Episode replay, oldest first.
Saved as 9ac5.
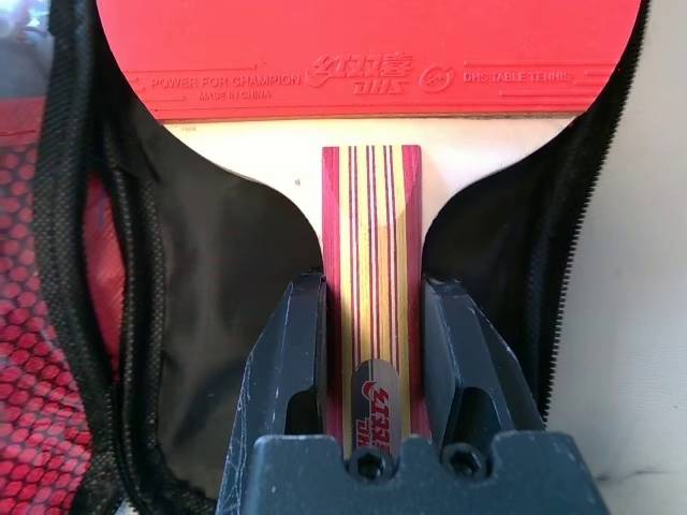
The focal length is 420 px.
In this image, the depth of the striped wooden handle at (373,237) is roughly 103 millimetres.
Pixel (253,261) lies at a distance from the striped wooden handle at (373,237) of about 42 millimetres.
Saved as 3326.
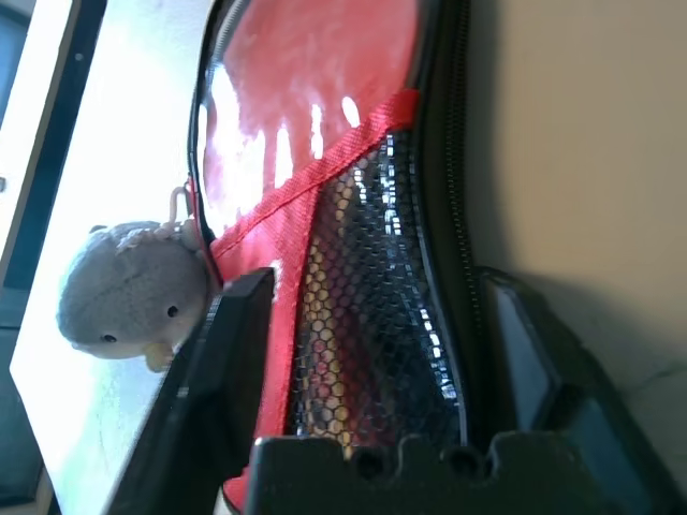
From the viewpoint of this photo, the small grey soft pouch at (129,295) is 217 millimetres away.
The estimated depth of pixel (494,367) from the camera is 108 millimetres.
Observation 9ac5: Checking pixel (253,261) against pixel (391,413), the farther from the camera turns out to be pixel (253,261).
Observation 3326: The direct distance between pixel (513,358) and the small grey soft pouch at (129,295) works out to 191 millimetres.
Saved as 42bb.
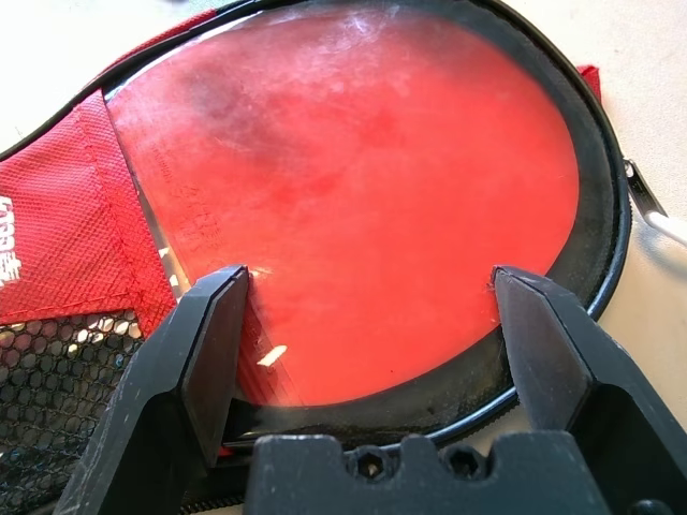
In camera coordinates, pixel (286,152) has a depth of 143 millimetres.
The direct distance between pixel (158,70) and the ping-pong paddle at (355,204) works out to 91 millimetres.
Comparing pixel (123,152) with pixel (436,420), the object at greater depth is pixel (123,152).
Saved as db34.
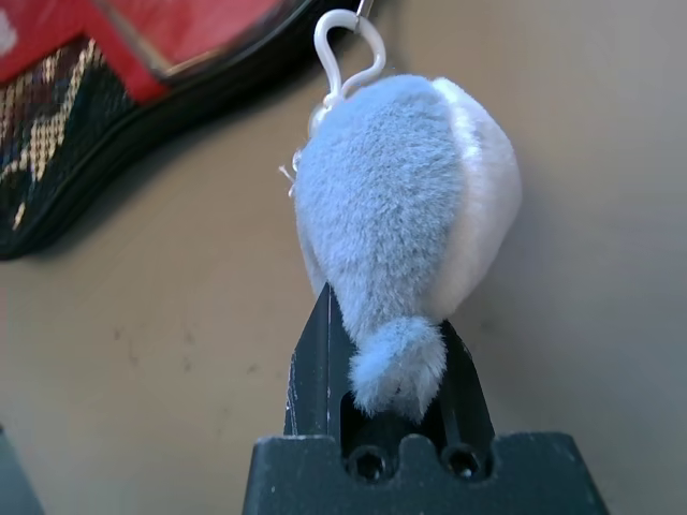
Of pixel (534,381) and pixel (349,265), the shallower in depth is pixel (349,265).
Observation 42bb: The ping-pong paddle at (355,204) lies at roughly 136 millimetres from the camera.
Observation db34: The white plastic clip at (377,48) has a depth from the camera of 165 millimetres.
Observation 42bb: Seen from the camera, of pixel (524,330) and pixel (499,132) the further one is pixel (499,132).
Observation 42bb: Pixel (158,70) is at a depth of 155 millimetres.
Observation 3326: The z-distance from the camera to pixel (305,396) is 144 millimetres.
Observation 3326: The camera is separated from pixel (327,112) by 166 millimetres.
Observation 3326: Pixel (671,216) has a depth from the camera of 102 millimetres.
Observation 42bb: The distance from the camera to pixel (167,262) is 122 millimetres.
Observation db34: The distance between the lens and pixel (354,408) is 78 millimetres.
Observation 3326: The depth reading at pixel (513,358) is 98 millimetres.
